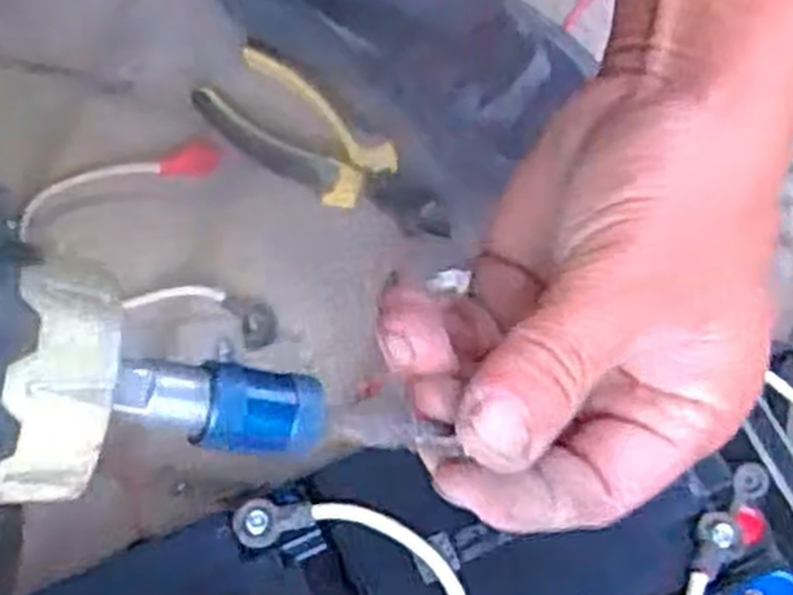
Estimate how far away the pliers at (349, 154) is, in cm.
54.1
